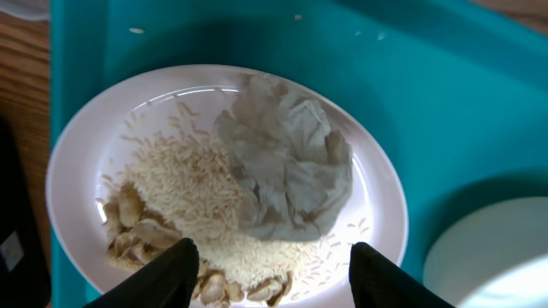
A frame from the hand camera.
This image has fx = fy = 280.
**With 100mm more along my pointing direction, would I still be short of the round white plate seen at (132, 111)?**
nope

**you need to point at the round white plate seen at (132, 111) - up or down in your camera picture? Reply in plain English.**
To point right at the round white plate seen at (132, 111), the image-frame shift for the gripper is up.

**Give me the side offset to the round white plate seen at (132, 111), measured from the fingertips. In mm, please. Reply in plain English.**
The left/right displacement of the round white plate seen at (132, 111) relative to the tool tip is 66mm left.

